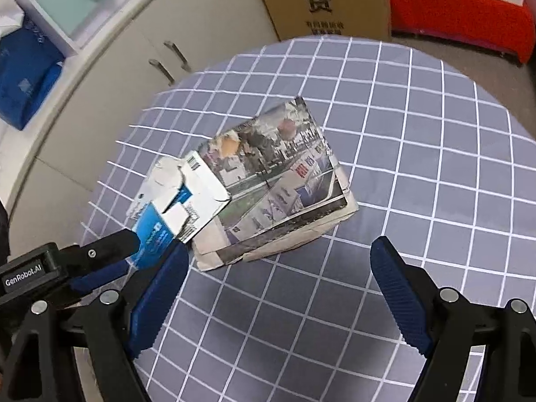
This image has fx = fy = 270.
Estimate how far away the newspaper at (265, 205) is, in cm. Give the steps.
Actual size ≈ 11.0 cm
Endpoints: (229, 130), (286, 249)
Size in the image = √((286 - 229)² + (249 - 130)²) = 132 px
Depth = focal length × actual size / size in the image = 270 × 11.0 / 132 = 22.5 cm
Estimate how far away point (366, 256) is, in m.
0.197
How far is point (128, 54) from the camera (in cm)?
52.7
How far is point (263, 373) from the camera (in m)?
0.174
